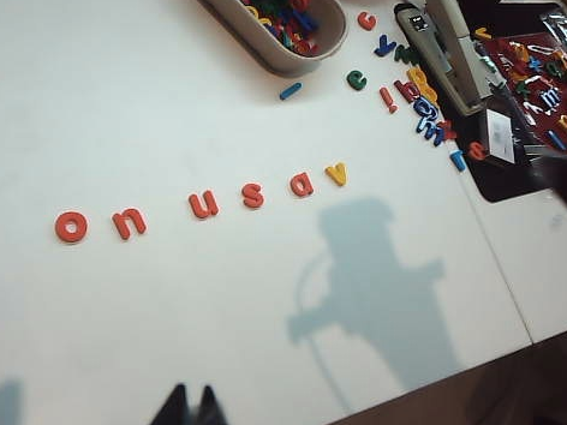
Pushing it away from the image centre, which direction does the stapler go: right or left? Return JSON.
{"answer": "right"}
After mirroring the image left-to-right, which would appear higher, the stapler or the red letter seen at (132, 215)? Return JSON.
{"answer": "the stapler"}
Scrolling through this picture from its upper end, which of the stapler or the red letter do you come across first? Return JSON.
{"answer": "the stapler"}
To push the stapler away from the red letter, which side of the stapler does my hand go on, right or left, from the camera's view? Return JSON.
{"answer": "left"}
